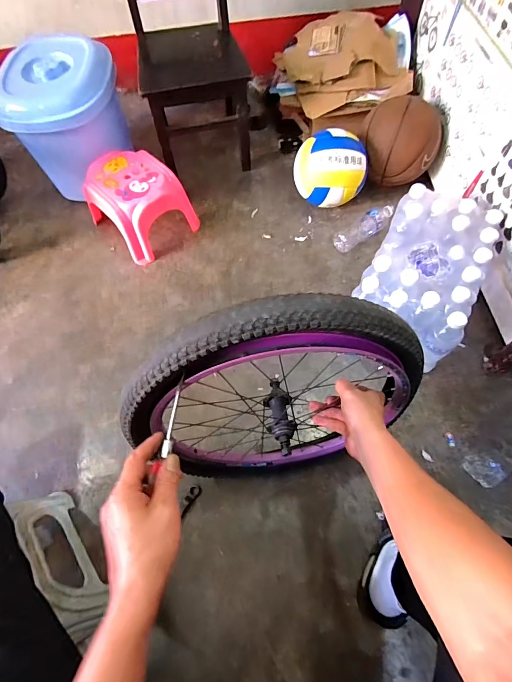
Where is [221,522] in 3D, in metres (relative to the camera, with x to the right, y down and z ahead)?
(-0.072, 0.378, 0.776)

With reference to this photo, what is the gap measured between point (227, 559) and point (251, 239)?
2.745 ft

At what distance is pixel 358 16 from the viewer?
1.193 metres

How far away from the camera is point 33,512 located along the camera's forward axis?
67.5 cm

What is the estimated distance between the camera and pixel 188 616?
0.703m

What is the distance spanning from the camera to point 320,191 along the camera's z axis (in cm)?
105.2

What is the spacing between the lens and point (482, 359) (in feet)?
3.003

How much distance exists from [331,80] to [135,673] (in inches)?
55.24

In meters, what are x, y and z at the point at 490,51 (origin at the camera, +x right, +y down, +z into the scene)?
(0.536, -0.661, 0.851)

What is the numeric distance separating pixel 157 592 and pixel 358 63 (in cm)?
139.5

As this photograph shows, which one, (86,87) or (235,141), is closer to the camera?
(86,87)

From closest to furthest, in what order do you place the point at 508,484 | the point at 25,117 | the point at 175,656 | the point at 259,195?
the point at 175,656, the point at 508,484, the point at 25,117, the point at 259,195

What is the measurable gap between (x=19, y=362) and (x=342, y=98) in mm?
1209

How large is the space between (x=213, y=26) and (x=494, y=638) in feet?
4.816

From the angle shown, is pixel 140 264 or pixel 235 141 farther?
pixel 235 141

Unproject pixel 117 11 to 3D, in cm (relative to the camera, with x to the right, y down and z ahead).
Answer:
(-47.1, -112.4, 127.3)

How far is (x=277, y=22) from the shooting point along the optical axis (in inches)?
51.91

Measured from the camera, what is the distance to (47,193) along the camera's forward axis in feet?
4.088

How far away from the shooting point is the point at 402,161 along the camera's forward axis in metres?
1.044

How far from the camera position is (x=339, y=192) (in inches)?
41.08

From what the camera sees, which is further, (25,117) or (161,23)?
(161,23)

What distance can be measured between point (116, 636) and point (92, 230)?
43.88 inches

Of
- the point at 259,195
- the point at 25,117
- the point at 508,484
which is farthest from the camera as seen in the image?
the point at 259,195
